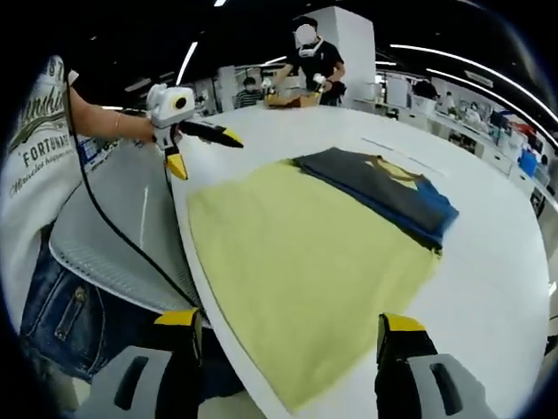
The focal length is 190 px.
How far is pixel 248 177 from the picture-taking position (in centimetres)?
37.7

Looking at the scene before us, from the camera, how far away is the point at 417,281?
155mm

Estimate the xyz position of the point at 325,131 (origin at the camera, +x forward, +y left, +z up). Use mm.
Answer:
(614, -160, 278)

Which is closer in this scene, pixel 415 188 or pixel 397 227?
pixel 397 227

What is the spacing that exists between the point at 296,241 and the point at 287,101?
1283mm

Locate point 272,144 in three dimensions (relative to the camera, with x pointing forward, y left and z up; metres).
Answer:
(0.540, 0.019, 0.196)

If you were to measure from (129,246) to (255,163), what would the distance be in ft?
1.116

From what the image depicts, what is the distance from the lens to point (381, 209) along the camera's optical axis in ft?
0.831

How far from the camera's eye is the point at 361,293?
160mm

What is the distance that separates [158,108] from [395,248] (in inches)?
16.40

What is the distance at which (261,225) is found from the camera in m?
0.260

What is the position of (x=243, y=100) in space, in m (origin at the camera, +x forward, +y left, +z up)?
(2.533, 0.557, 1.694)

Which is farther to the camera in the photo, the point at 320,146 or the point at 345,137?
the point at 345,137

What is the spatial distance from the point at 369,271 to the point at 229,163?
1.320 feet

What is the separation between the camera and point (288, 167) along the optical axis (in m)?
0.390

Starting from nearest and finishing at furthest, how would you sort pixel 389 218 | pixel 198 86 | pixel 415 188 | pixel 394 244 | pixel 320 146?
1. pixel 394 244
2. pixel 389 218
3. pixel 415 188
4. pixel 320 146
5. pixel 198 86

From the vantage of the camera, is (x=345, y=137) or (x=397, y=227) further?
(x=345, y=137)

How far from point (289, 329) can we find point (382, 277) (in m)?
0.111

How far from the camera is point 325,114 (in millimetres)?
901

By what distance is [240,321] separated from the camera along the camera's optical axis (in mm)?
154

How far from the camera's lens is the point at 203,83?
4292 mm

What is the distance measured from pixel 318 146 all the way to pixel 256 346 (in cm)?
47.7

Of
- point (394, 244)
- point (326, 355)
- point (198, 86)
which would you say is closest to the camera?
point (326, 355)
